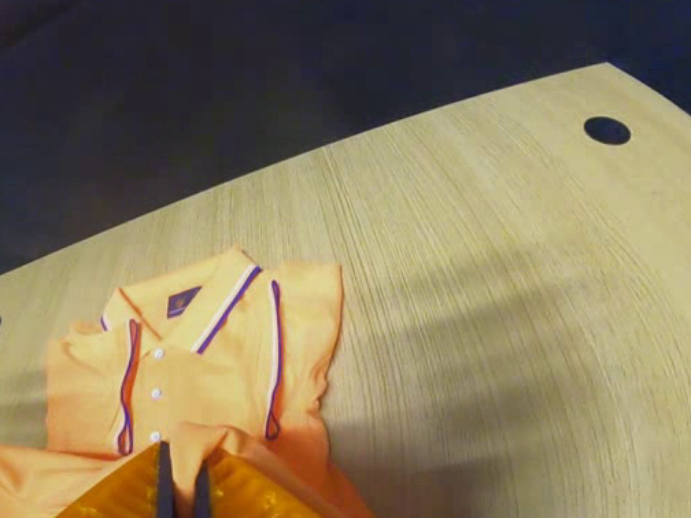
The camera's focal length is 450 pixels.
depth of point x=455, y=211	38.9 centimeters
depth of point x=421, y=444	25.0 centimeters
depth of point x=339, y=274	36.4 centimeters
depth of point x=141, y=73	37.9 centimeters
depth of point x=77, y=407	30.9 centimeters
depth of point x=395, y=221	40.1 centimeters
